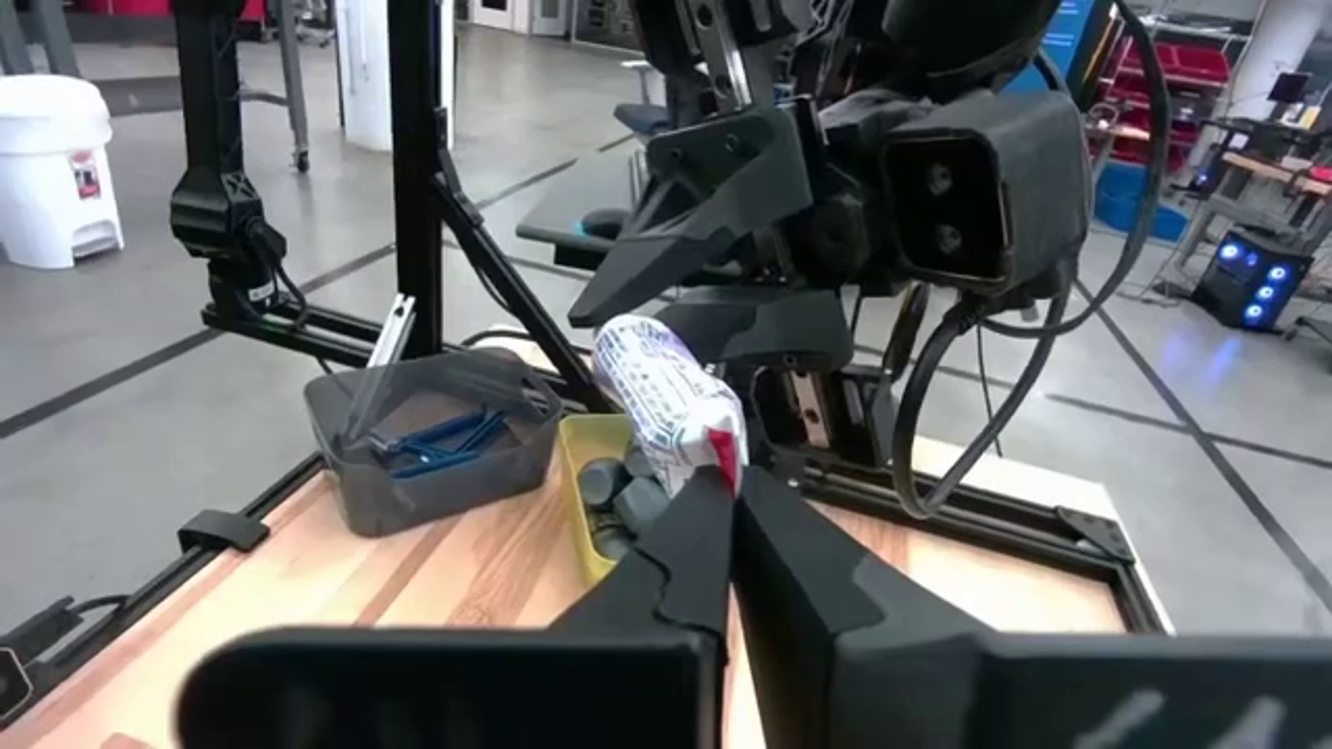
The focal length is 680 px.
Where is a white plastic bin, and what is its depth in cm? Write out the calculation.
Pixel: (57, 196)
Opposite edges: (61, 78), (61, 267)
Size in pixels = 267 - 78 = 189 px
Actual size ≈ 66.7 cm
Depth = focal length × actual size / size in pixels = 680 × 66.7 / 189 = 240.0 cm
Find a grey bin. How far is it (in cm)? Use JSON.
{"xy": [438, 388], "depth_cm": 65.9}
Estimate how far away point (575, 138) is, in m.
4.624
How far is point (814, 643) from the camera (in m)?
0.063
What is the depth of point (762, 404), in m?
0.270
